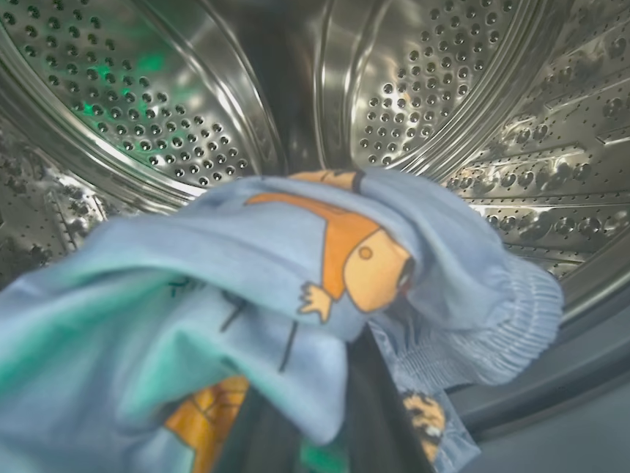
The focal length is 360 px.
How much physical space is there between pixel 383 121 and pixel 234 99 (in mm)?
152

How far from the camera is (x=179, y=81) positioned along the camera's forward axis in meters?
0.343

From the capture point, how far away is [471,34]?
0.316 metres

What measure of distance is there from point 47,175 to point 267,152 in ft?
0.653

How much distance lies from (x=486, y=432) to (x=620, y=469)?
4.0 centimetres

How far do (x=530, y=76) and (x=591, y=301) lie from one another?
266 mm

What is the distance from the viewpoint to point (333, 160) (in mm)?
392

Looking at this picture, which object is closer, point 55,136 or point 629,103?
point 629,103

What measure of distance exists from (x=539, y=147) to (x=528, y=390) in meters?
0.239

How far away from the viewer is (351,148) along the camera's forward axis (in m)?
0.387

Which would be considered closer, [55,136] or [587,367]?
[587,367]

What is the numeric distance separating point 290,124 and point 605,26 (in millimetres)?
273

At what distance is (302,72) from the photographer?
0.336 metres

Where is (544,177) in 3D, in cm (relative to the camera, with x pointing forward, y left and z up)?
(27.5, -18.5, 4.7)

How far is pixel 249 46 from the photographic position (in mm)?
320

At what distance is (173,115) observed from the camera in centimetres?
36.0

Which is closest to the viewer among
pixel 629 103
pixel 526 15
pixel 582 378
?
pixel 582 378

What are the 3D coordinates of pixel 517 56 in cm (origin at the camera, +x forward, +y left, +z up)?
(31.8, -19.0, 16.8)

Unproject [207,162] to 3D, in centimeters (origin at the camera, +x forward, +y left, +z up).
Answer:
(39.3, 11.6, 8.0)

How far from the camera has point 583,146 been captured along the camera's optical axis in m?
0.254

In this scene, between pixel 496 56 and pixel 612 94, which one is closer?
pixel 612 94

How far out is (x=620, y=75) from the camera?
23.4 cm

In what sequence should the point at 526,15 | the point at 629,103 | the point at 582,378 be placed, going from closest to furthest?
the point at 582,378 < the point at 629,103 < the point at 526,15
